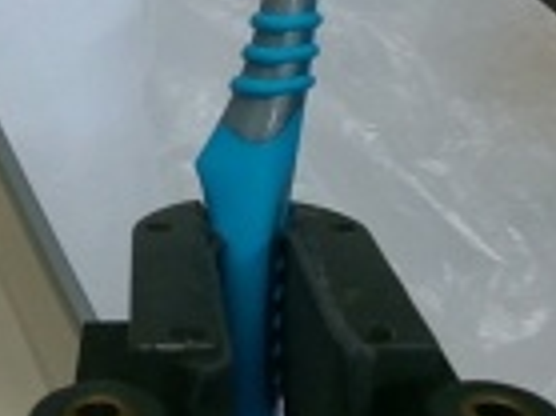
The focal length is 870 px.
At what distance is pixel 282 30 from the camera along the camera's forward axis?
0.285 ft

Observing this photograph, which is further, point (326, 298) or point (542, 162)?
point (542, 162)

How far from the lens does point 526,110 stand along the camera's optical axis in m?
0.329

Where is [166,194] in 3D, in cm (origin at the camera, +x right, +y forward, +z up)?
(-4.2, 31.8, 0.5)

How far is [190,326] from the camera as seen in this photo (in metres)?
0.080

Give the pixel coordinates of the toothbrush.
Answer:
(246, 262)

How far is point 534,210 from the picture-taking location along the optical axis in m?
0.324

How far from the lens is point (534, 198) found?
32.5 cm

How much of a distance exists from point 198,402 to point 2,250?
0.661 feet

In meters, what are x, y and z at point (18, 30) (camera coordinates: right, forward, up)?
(-0.106, 0.345, 0.073)

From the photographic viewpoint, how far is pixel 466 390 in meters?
0.075

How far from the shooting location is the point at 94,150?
1.057 feet

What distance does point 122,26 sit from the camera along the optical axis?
0.354m

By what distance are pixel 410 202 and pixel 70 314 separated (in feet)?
0.503

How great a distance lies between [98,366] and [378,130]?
0.822 feet
